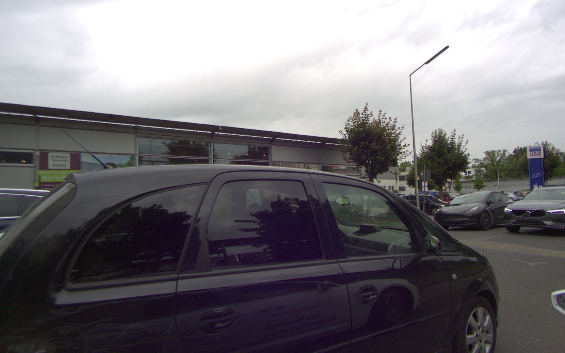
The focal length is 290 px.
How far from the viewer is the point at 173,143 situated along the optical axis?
16014mm

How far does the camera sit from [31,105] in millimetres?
12215

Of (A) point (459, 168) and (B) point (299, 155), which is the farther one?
(A) point (459, 168)

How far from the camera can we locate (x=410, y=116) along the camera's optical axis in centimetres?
1704

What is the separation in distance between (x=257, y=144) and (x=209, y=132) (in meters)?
4.96

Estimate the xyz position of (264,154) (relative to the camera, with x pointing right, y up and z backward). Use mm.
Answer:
(-1468, 1704, -21478)

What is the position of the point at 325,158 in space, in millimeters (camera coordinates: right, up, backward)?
(2855, 1353, -20231)

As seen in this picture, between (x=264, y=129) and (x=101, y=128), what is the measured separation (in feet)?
26.4

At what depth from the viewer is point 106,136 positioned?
1368 centimetres

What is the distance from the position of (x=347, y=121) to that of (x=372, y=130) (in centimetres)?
150

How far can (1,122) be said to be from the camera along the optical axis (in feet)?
38.8

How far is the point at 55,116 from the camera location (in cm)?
1256

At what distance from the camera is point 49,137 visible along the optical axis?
12.6 metres

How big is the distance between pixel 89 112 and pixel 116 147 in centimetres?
179

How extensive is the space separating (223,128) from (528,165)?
103 feet

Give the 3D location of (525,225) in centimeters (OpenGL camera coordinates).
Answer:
(974, -183, -1170)

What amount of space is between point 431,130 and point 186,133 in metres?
19.7

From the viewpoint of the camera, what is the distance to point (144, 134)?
14.5m

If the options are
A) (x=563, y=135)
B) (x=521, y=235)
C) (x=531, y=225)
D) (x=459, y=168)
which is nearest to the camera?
(x=521, y=235)

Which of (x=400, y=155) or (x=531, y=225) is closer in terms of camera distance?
(x=531, y=225)

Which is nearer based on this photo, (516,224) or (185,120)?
(516,224)

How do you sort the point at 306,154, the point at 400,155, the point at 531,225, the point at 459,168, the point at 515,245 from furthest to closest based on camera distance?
the point at 459,168
the point at 306,154
the point at 400,155
the point at 531,225
the point at 515,245

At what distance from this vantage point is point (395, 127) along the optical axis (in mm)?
17944
